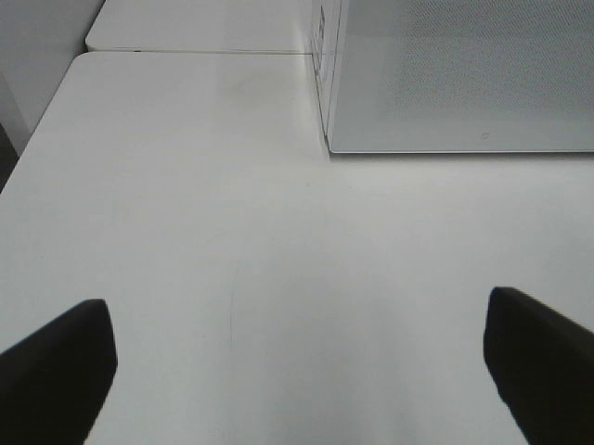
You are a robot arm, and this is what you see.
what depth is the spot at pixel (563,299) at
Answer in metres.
0.428

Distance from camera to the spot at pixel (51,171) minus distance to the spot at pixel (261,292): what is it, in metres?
0.098

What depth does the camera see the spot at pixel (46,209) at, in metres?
0.480

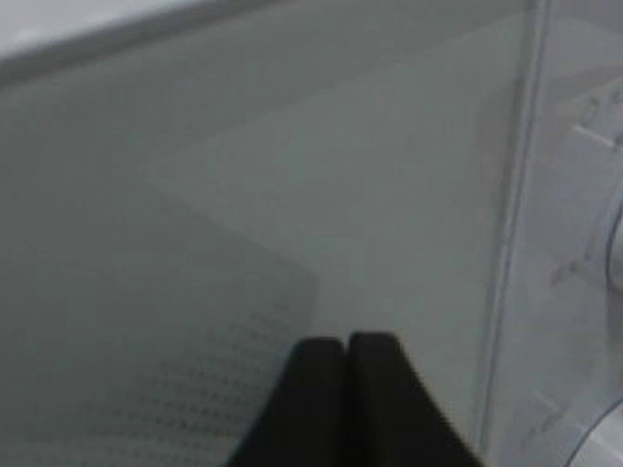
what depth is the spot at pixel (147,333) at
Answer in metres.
0.097

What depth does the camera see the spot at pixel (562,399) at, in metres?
0.172

